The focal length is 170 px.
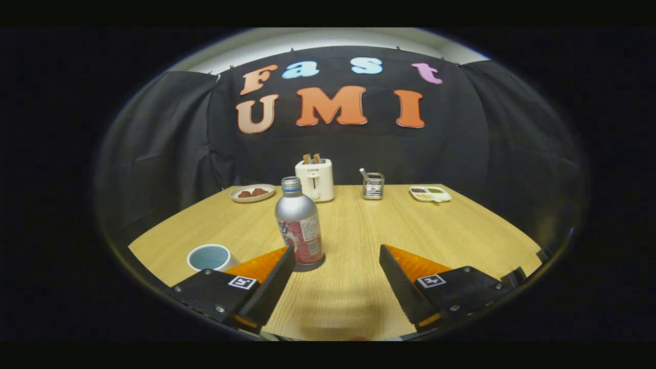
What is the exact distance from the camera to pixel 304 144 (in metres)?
0.87

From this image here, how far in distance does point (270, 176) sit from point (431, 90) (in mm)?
1142

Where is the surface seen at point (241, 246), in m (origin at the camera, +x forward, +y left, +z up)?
(0.323, 0.218, -0.162)

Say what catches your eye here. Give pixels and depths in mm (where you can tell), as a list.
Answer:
- wooden table (461, 230): 327 mm
- silver metal bottle (299, 225): 235 mm
- plate (252, 193)
- wire holder (373, 185)
- white toaster (314, 179): 621 mm
- white cup (210, 257): 169 mm

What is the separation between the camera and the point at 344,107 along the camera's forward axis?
78.0 centimetres

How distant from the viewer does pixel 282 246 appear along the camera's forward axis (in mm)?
341

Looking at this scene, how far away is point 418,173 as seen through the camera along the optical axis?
2.657 feet

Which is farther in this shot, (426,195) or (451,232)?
(426,195)

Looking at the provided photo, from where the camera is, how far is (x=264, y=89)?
2.619 ft

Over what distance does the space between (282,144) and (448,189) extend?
3.055 feet

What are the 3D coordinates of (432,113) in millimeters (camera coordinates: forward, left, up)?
(698, -552, 473)

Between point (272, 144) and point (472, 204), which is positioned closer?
point (472, 204)

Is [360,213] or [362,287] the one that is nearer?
[362,287]

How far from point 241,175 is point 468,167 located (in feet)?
4.67

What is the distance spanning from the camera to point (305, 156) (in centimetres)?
72.6

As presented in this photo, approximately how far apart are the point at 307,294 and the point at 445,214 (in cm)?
47.1

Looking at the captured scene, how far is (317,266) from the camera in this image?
272 mm

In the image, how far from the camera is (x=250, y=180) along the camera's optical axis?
0.98m
